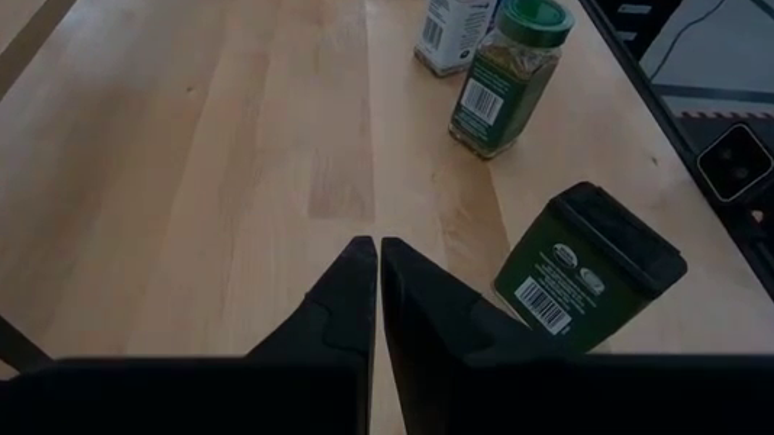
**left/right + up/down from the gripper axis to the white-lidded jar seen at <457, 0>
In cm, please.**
right 8.1 centimeters, up 6.1 centimeters

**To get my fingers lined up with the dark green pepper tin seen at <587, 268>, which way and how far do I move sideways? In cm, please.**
right 10.4 centimeters

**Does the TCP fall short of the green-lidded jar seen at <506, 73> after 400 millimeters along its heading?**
no

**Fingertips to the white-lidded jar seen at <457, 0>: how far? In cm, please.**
~30.7 centimeters

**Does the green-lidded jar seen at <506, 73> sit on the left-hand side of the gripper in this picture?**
no

